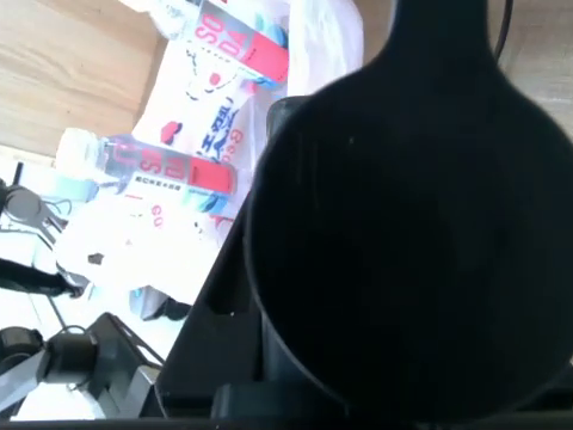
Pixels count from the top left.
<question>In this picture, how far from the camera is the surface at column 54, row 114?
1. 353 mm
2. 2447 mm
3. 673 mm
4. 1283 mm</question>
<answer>3.</answer>
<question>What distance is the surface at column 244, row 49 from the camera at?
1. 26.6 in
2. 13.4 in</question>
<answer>2.</answer>
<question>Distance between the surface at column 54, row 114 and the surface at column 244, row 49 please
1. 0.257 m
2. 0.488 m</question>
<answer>2.</answer>
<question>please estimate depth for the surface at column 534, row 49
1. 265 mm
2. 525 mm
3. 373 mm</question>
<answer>1.</answer>
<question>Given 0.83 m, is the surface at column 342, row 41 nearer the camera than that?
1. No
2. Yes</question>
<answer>2.</answer>
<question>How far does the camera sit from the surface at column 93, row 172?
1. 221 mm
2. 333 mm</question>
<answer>2.</answer>
